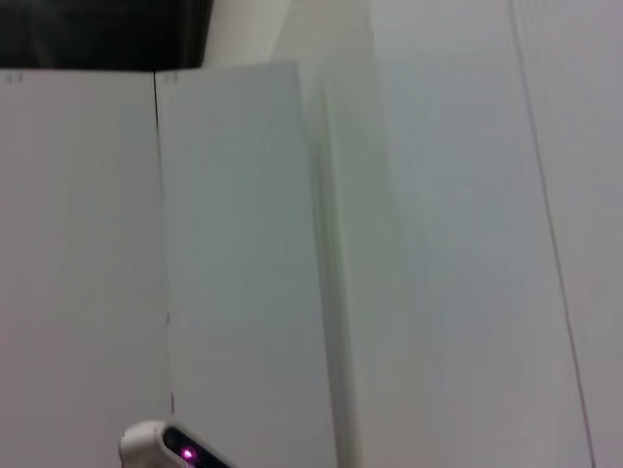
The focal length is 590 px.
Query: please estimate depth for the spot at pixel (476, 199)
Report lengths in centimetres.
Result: It's 79 centimetres away.
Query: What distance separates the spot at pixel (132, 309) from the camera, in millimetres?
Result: The depth is 1441 millimetres.
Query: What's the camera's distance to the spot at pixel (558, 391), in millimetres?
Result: That's 653 millimetres.
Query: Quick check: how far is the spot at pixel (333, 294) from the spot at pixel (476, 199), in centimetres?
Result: 71 centimetres
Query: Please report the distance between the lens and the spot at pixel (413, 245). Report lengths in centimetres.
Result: 97 centimetres from the camera.
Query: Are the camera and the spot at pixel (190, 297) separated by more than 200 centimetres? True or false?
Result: False
